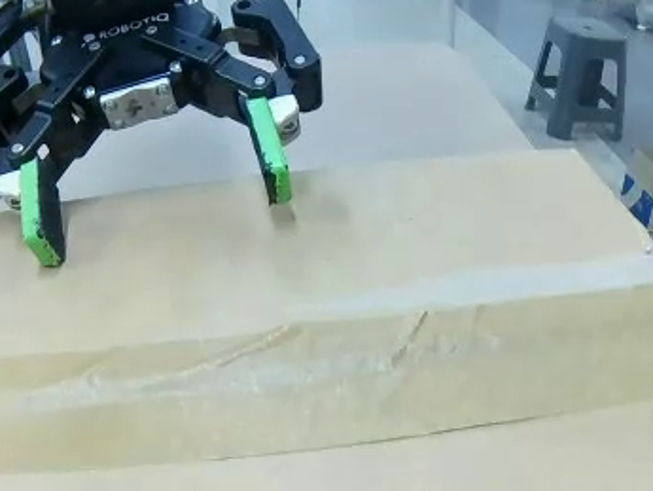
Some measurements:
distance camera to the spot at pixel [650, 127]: 2.426 metres.
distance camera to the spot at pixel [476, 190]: 0.267 metres.
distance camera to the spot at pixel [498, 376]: 0.184 metres.
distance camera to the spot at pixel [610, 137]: 2.338 metres.
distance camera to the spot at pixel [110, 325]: 0.207 metres.
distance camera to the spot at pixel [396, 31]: 3.220 metres.
